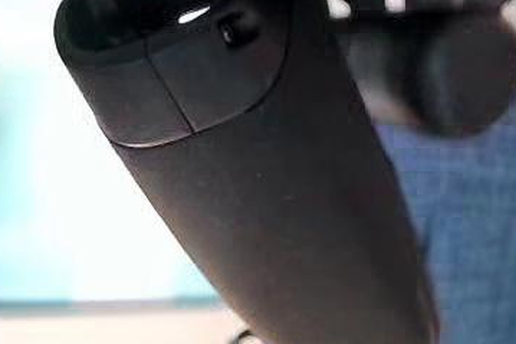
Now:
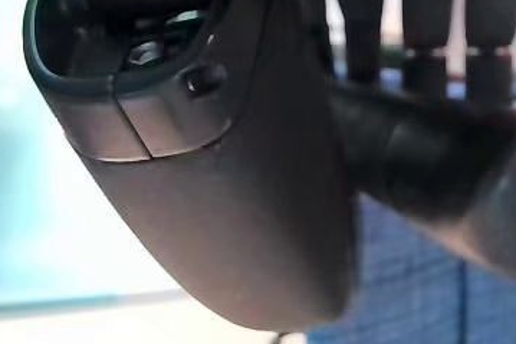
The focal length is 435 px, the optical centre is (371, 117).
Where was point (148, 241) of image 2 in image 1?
on the gripper
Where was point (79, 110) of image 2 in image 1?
on the gripper
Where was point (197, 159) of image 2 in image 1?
on the gripper
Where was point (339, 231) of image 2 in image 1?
on the gripper
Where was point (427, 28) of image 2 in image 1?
moved
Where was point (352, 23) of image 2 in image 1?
moved
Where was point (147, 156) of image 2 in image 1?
on the gripper
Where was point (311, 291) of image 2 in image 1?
on the gripper
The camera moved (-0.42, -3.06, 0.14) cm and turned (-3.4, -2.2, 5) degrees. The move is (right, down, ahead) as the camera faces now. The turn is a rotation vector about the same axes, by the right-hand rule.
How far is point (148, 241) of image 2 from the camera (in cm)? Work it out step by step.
Same point in image 1: it moves with the camera, so can't triangulate
Depth by eye ≈ 6.8 cm
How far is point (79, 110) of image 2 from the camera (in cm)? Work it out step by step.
Same point in image 1: it moves with the camera, so can't triangulate
Depth by eye ≈ 5.4 cm
